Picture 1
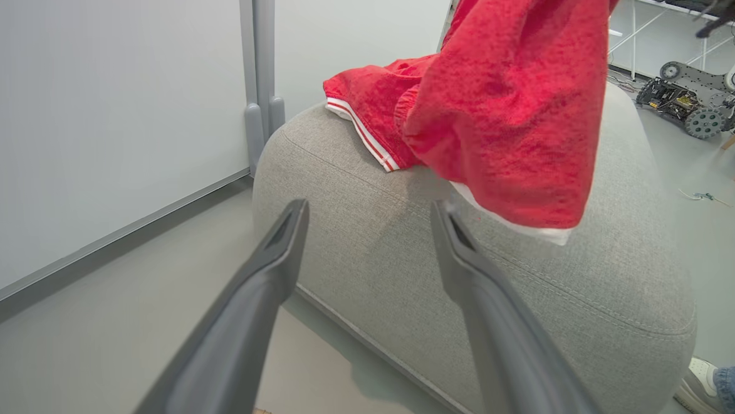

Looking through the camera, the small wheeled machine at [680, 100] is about 76 in away.
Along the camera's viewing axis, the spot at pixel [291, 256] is 3 in out.
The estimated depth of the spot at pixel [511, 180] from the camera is 7 in.
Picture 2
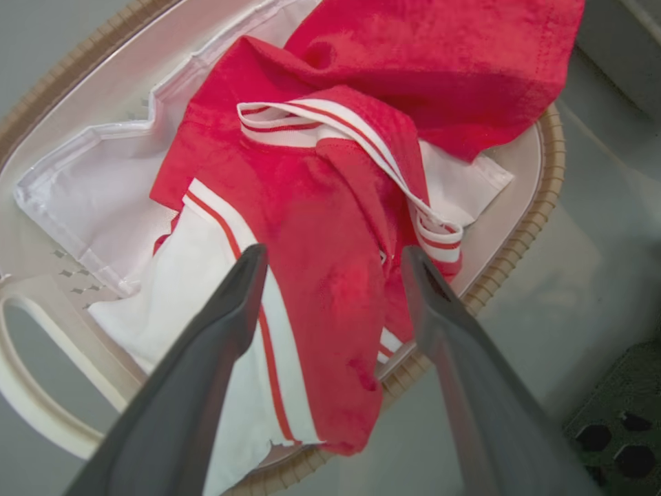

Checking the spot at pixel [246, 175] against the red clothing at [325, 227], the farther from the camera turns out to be the spot at pixel [246, 175].
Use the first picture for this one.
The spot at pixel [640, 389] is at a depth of 11 in.
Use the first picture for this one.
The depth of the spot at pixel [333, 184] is 14 in.
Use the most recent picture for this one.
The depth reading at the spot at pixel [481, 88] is 7 in.
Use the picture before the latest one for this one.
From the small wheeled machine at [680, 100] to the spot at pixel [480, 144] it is 109 in.
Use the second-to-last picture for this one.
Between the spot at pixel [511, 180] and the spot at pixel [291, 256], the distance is 6 in.
